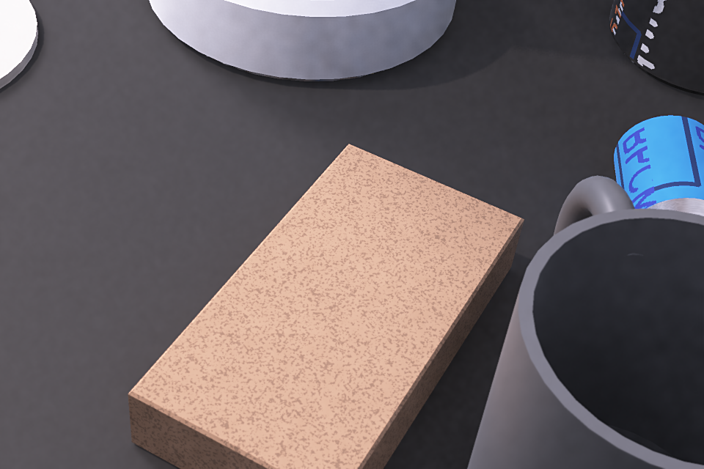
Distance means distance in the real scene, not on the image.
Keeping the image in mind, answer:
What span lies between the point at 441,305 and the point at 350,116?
0.11 metres

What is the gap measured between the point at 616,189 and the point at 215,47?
182 millimetres

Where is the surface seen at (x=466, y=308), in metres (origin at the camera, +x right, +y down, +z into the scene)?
(0.032, 0.021, 0.319)

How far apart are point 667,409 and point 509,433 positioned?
76mm

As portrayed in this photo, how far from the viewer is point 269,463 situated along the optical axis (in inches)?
10.89

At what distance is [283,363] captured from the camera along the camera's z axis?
11.74 inches

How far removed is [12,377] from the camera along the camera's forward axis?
315mm

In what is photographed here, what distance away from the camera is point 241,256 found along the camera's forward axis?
13.95 inches

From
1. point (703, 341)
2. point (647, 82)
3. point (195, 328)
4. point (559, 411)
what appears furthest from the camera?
point (647, 82)

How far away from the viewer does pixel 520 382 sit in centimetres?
23.6

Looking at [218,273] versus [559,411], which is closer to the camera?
[559,411]

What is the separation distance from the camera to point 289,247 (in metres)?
0.33

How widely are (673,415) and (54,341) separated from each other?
17.1cm

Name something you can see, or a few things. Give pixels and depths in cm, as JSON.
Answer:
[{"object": "mug", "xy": [603, 344], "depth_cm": 29.3}]

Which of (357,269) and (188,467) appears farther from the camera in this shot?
(357,269)

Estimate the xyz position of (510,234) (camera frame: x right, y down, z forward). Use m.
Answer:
(0.047, 0.000, 0.339)

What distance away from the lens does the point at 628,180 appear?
36.3 cm

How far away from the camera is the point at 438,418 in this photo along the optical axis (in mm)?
318
